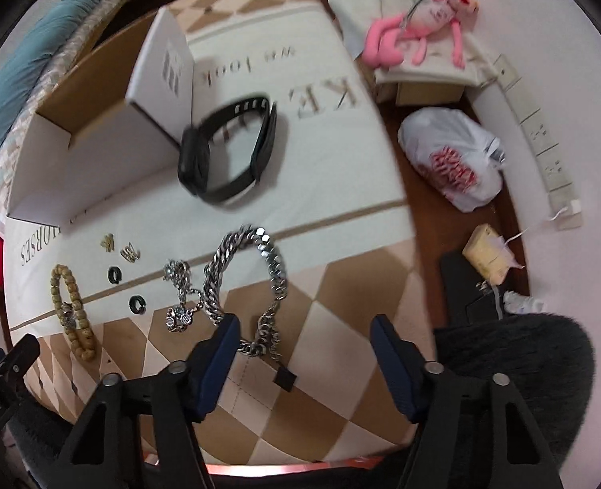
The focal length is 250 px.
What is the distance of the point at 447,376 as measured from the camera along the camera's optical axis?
0.209ft

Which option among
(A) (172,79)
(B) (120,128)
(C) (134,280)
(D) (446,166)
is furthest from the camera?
(D) (446,166)

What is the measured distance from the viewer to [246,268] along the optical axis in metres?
0.14

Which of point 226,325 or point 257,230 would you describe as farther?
point 257,230

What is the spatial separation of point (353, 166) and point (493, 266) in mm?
551

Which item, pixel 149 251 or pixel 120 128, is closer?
pixel 120 128

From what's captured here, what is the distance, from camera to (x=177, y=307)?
5.54 inches

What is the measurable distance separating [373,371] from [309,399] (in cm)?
4.4

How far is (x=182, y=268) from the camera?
0.14m

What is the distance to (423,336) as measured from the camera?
5.19 inches

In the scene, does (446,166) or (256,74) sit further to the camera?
(446,166)

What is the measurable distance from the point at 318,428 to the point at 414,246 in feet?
0.43

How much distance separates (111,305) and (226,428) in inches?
5.00

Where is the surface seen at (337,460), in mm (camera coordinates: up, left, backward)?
(-154, -26, -124)

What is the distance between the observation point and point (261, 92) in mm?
157

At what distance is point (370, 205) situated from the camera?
0.14m

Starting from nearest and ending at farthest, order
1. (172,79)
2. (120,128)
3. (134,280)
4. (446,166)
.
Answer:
(120,128)
(172,79)
(134,280)
(446,166)

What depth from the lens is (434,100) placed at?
517 mm

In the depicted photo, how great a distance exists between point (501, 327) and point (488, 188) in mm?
430

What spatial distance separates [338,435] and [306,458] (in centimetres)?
3.2

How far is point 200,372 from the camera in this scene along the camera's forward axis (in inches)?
2.76

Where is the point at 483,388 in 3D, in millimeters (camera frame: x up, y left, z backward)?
(-50, -65, -58)

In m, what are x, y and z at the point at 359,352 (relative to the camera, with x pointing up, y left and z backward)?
(-0.064, -0.035, -0.133)
